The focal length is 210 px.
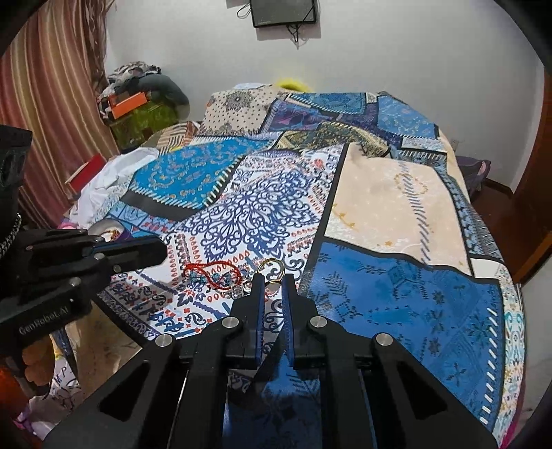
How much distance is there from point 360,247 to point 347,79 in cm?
138.8

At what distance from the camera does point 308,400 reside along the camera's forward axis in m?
0.076

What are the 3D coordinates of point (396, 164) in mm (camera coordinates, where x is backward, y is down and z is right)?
(-278, -98, 197)

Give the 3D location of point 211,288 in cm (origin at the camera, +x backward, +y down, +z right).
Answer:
(-15.1, 4.5, -4.3)

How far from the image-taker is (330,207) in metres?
0.207

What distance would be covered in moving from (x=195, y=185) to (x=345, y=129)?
34.6cm

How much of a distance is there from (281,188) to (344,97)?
2.220ft

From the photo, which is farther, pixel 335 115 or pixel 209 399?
pixel 335 115

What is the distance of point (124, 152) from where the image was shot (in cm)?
148.2

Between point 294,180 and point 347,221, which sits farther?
point 294,180

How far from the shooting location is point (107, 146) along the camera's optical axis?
4.406 feet

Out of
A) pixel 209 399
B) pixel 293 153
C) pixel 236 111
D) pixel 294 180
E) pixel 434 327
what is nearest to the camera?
pixel 209 399

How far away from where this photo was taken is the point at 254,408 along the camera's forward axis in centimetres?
7.3

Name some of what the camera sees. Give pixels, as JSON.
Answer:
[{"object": "gold ring", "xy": [270, 269]}, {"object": "dark framed panel", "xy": [284, 12]}, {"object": "red string bracelet", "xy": [212, 275]}]

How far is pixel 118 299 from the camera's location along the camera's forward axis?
139mm

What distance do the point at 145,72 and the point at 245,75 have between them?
2.697 ft

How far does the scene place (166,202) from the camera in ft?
1.006

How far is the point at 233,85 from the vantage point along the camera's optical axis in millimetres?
1306
